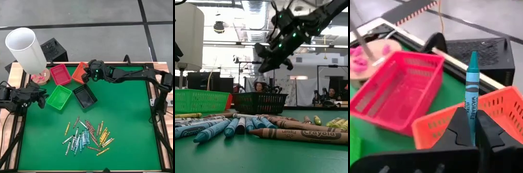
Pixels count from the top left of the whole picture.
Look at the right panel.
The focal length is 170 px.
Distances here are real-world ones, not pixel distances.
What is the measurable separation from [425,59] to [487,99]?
14.6 cm

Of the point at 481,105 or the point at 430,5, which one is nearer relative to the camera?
the point at 481,105

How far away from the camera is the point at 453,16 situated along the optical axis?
2274 millimetres

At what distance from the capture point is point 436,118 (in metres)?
0.246

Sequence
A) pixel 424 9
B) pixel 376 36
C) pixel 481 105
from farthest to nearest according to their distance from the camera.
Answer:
pixel 424 9
pixel 376 36
pixel 481 105

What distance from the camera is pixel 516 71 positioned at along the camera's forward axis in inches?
54.70

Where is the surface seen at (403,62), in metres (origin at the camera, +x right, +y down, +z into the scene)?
(-0.066, -0.048, 0.352)

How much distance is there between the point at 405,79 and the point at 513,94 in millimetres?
222

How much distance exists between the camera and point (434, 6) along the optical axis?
260.7 centimetres

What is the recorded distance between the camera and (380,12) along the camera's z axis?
8.787 feet

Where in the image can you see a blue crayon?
(472,94)

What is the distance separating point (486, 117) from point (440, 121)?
0.551ft

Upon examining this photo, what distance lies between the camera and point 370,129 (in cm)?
31.0

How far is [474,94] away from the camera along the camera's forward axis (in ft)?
0.313

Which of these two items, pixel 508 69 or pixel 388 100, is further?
pixel 508 69

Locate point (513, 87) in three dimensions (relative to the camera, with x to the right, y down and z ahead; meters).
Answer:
(0.111, 0.001, 0.230)

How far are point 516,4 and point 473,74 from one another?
2.586 meters

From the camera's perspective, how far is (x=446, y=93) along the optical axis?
322 millimetres
